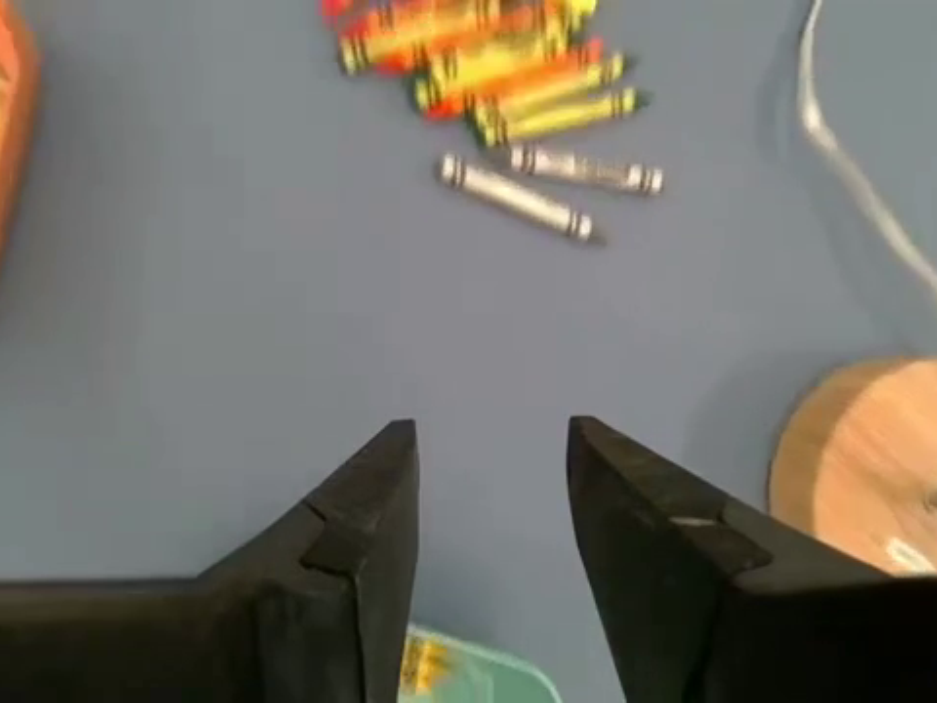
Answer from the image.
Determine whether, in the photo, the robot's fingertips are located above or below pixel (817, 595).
above
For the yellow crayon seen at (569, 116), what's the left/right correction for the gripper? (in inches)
right by 2.1
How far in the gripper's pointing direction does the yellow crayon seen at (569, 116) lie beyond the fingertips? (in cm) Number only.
22.5
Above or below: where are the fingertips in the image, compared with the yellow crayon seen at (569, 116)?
below
